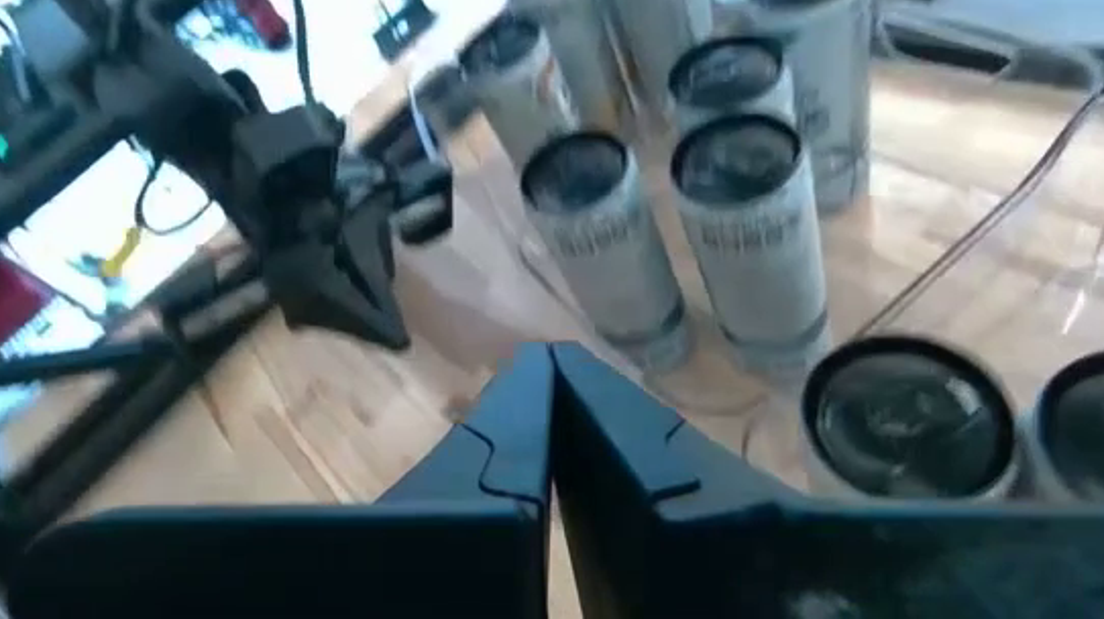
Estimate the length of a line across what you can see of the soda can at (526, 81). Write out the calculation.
Actual size ≈ 5.2 cm
Edge pixels: (482, 108), (557, 63)
Size in the image = √((557 - 482)² + (108 - 63)²) = 87 px
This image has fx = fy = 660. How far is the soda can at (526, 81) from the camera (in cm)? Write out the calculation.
Depth = focal length × actual size / size in the image = 660 × 5.2 / 87 = 39.4 cm
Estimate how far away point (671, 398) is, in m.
0.394
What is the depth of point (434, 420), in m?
0.454
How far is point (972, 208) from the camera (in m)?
0.388
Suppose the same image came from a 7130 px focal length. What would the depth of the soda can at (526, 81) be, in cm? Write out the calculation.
Depth = focal length × actual size / size in the image = 7130 × 5.2 / 87 = 426.2 cm
